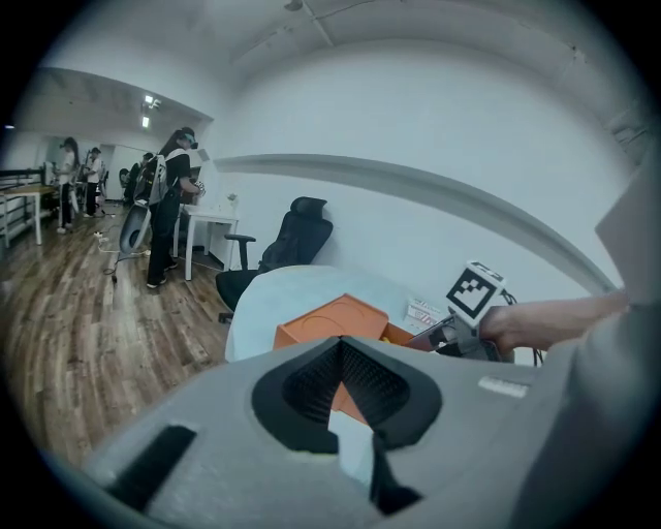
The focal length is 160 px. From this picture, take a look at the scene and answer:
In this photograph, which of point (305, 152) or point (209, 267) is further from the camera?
point (209, 267)

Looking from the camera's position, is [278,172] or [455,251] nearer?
[455,251]

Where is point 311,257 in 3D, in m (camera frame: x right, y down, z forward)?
(-0.146, -0.043, 1.098)

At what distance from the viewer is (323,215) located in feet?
3.948

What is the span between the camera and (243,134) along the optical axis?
55.08 inches

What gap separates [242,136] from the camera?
4.618 feet

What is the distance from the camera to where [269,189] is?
143.5 centimetres

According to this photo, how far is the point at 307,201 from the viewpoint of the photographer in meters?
1.149

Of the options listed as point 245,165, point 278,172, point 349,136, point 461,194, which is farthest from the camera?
point 245,165

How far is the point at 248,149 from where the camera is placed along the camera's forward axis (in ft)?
4.460

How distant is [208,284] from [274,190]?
4.143ft

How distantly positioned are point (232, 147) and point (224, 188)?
0.581 meters

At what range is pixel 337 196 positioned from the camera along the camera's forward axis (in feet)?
3.746

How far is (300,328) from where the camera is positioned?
24.5cm

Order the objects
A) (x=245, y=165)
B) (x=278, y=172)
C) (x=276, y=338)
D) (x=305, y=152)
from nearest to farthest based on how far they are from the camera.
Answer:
(x=276, y=338)
(x=305, y=152)
(x=278, y=172)
(x=245, y=165)

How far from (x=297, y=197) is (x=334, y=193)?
29.5cm

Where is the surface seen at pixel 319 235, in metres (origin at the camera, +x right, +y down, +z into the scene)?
(-0.087, -0.203, 1.078)

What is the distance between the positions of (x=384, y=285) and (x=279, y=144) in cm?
147.8

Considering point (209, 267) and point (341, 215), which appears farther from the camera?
point (209, 267)

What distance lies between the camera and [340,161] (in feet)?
3.414

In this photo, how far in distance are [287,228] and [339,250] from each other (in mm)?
450

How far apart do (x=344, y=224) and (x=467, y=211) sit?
2.766ft

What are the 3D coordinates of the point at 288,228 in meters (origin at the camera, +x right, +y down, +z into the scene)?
(-0.344, -0.279, 1.198)
